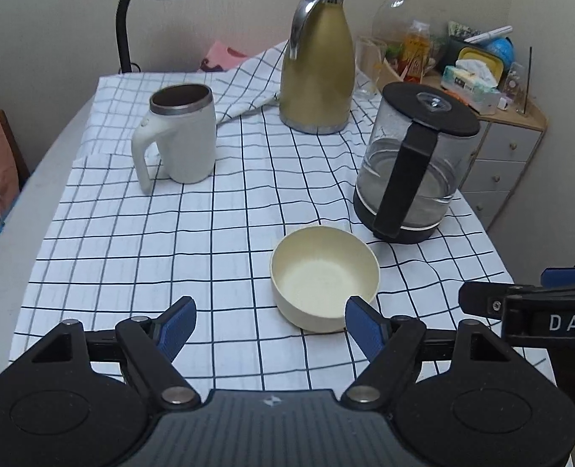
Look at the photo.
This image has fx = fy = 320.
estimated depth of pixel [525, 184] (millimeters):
911
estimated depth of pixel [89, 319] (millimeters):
308
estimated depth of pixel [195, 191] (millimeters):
460
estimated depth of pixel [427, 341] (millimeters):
91
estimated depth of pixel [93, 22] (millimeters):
623
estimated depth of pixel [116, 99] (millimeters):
549
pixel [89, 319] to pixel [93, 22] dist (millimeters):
836
